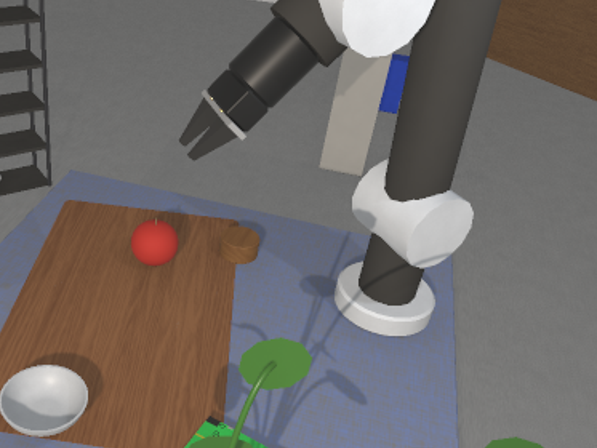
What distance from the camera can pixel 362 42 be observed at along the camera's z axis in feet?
2.13

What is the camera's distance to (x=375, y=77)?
280.3cm

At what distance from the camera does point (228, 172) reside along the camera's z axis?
289.6 cm

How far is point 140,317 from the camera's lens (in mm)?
930

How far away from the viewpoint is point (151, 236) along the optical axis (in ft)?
3.26

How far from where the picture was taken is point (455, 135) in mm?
861

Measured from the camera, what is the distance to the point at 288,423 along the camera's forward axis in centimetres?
82.7

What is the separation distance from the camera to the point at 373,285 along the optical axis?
99.5 centimetres

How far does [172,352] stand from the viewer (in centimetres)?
88.5
